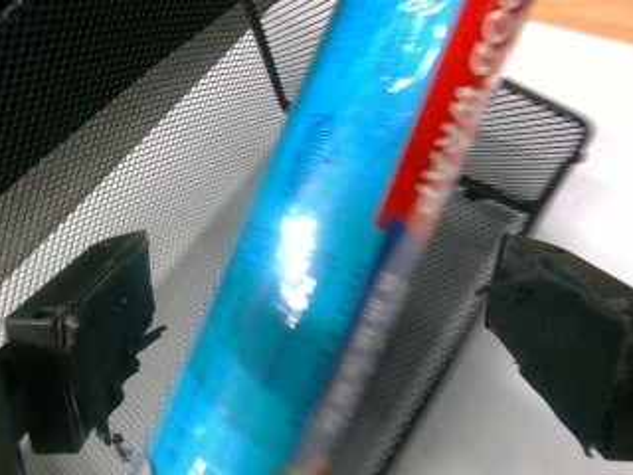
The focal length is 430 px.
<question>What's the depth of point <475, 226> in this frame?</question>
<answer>23.4 centimeters</answer>
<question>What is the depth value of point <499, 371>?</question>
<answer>20.8 centimeters</answer>
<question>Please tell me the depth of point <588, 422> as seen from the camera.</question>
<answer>7.4 centimeters</answer>
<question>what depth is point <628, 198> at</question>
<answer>23.3 centimeters</answer>
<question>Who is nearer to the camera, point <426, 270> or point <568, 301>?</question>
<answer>point <568, 301></answer>
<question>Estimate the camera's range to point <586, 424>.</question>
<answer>7.5 centimeters</answer>
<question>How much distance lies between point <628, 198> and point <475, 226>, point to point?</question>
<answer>7.6 centimeters</answer>
